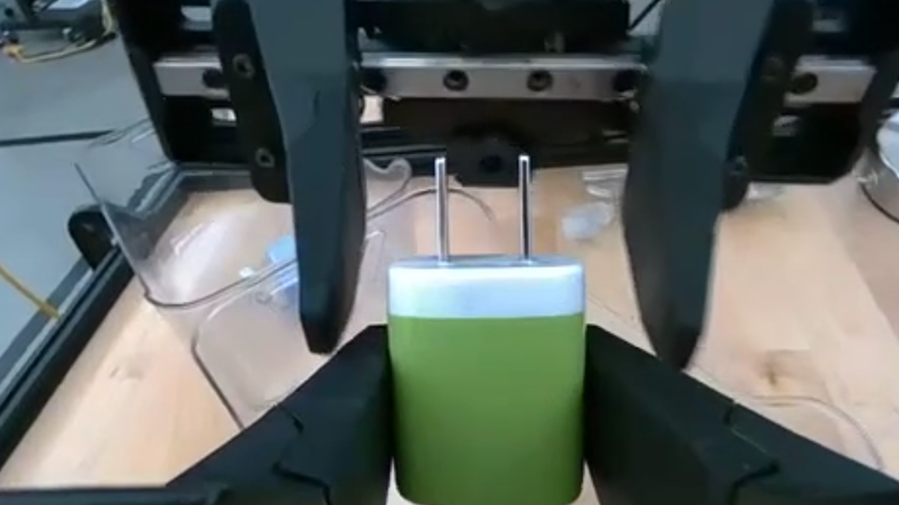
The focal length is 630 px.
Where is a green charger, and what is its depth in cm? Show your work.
Location: (486, 310)
Opposite edges: (389, 334), (584, 334)
Span in pixels = 584 - 389 = 195 px
Actual span ≈ 2.9 cm
Depth = focal length * actual span / span in pixels = 630 * 2.9 / 195 = 9.4 cm
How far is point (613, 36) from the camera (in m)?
0.153
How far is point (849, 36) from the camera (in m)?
0.146
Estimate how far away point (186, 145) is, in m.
0.174
